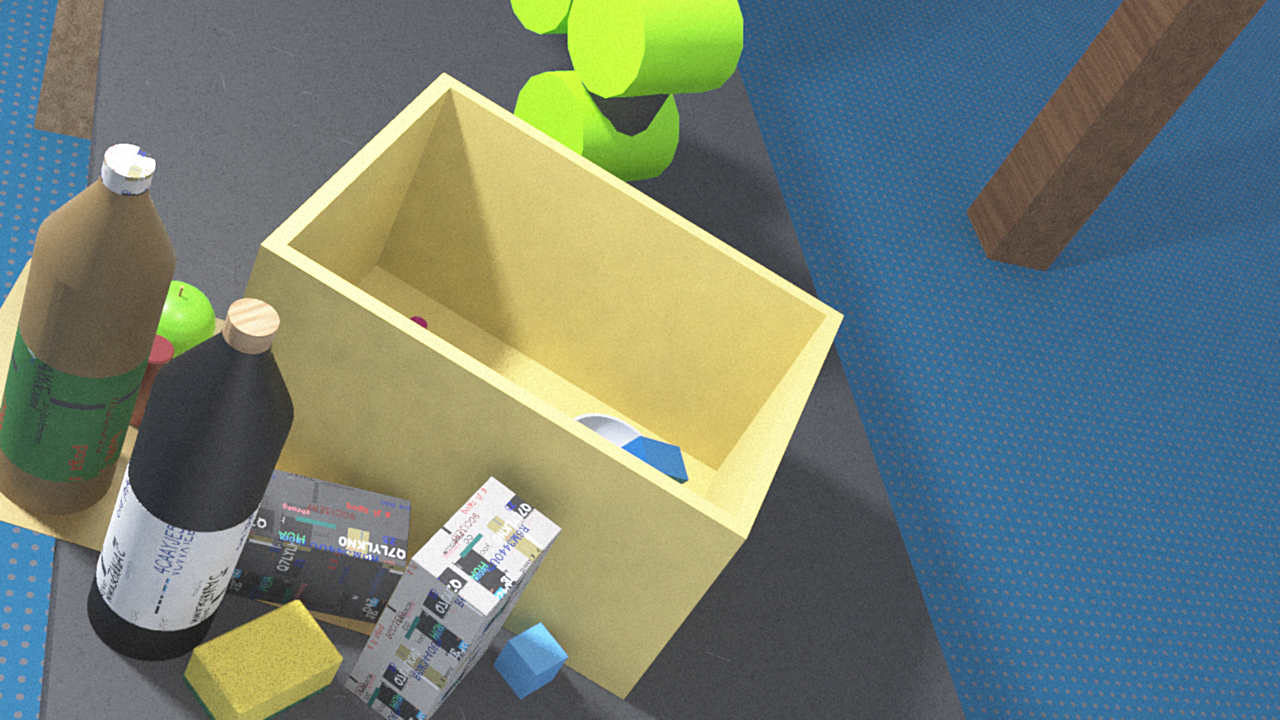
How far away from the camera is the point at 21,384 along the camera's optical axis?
1.044m

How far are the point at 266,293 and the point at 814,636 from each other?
572 mm

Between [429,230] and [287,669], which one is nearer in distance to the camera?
[287,669]

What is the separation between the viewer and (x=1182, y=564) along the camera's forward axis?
10.597 feet

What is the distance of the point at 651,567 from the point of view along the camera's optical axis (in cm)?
113.1

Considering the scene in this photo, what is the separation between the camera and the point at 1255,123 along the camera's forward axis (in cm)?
500.2

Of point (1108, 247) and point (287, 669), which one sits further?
point (1108, 247)

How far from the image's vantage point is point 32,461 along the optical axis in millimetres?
1083

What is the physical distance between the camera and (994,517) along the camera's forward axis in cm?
307.8

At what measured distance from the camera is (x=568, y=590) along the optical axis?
3.854 ft

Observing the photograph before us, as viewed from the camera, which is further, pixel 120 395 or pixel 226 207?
pixel 226 207

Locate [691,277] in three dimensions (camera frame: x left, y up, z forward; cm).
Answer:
(-4.5, 7.1, 132.9)

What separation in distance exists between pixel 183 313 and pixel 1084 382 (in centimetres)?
270.8

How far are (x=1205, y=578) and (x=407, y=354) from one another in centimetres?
257.1

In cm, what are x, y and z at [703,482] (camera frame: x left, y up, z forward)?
(-5.9, -11.4, 142.6)

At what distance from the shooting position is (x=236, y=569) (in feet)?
3.673

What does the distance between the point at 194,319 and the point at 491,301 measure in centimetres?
29.1
